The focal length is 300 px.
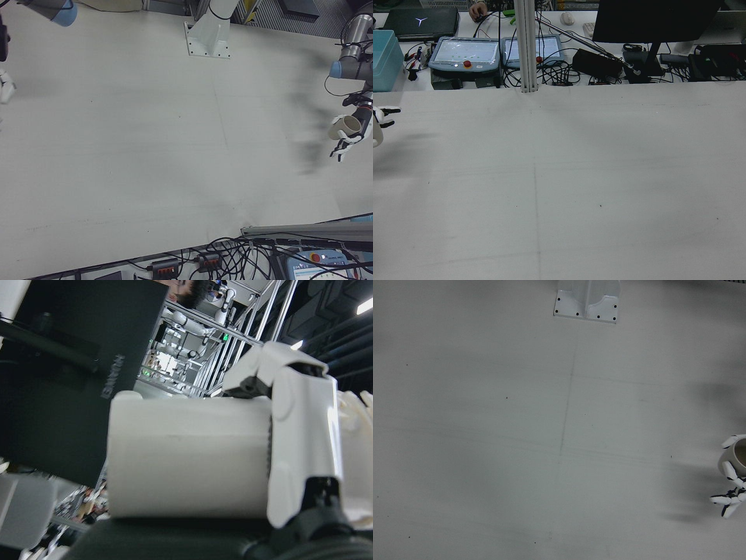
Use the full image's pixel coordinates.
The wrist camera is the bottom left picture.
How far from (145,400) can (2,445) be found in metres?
0.656

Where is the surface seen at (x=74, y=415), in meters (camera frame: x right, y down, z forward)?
(-0.249, -0.009, 0.667)

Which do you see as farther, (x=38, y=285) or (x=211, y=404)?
(x=38, y=285)

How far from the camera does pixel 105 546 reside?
0.342 feet

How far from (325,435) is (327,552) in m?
0.034

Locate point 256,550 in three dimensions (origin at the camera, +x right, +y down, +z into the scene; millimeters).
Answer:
(23, 43, 97)

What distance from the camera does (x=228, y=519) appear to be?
0.126 m

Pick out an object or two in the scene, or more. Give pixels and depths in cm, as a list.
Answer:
- white cup (189, 455): 11.8 cm

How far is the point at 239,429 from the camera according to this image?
12.0cm

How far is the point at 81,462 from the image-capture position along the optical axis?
661 mm

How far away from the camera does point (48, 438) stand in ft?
2.174

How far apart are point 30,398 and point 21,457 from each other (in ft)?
0.439

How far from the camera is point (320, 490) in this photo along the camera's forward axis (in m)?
0.090

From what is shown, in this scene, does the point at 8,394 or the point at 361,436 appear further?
the point at 8,394

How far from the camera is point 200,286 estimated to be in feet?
4.601

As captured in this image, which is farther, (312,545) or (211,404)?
(211,404)

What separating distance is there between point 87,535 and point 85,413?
1.931 feet

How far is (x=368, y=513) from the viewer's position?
0.124 metres
